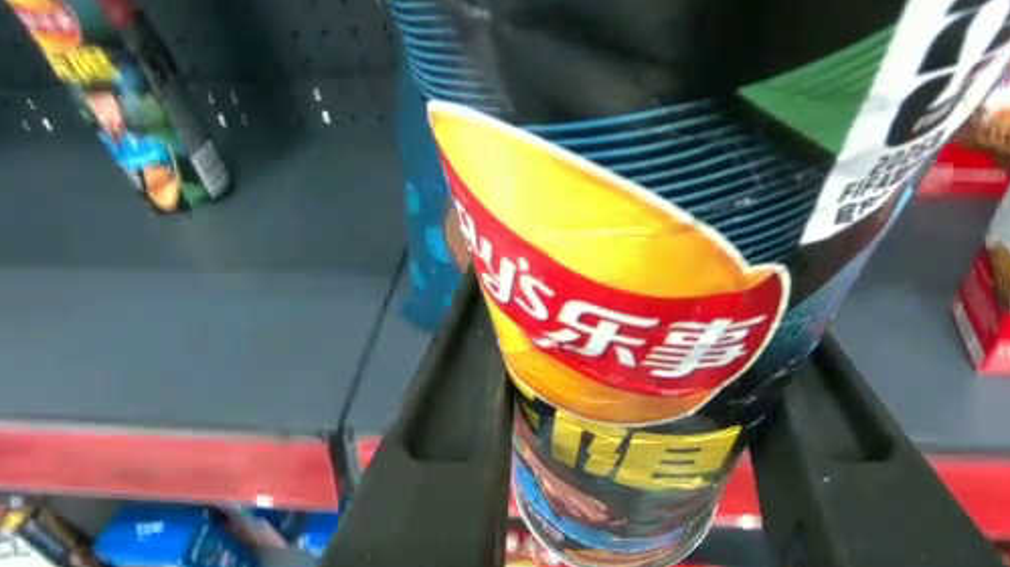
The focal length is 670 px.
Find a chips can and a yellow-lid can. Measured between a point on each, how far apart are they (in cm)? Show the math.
Chips can: pixel (622, 302), depth ≈ 6.5 cm
Yellow-lid can: pixel (98, 57), depth ≈ 41.0 cm
Offset in the image plane ≈ 33.8 cm
Depth offset = 41.0 − 6.5 = 34.5 cm
Distance = √(offset in the image plane² + depth offset²) = √(33.8² + 34.5²) = 48.3 cm
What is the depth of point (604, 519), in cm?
10.9
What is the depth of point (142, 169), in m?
0.455
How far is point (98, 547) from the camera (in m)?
0.630
